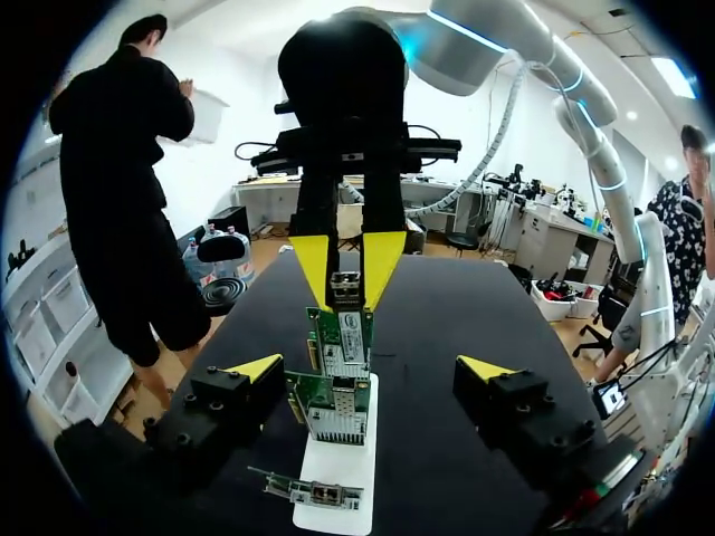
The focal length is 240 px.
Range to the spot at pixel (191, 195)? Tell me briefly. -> The depth of the spot at pixel (191, 195) is 1.75 m.
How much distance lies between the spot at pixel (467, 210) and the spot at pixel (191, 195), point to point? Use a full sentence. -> The vector from the spot at pixel (467, 210) to the spot at pixel (191, 195) has a length of 3.07 m.
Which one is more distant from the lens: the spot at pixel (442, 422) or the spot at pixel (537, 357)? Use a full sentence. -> Of the spot at pixel (442, 422) and the spot at pixel (537, 357), the more distant from the viewpoint is the spot at pixel (537, 357).
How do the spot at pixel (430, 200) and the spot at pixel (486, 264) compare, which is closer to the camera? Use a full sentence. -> Between the spot at pixel (430, 200) and the spot at pixel (486, 264), the one that comes first in depth is the spot at pixel (486, 264).
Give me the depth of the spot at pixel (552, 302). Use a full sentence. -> The image puts the spot at pixel (552, 302) at a depth of 1.39 m.
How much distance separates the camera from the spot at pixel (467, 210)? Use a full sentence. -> By my estimate, the spot at pixel (467, 210) is 2.61 m from the camera.
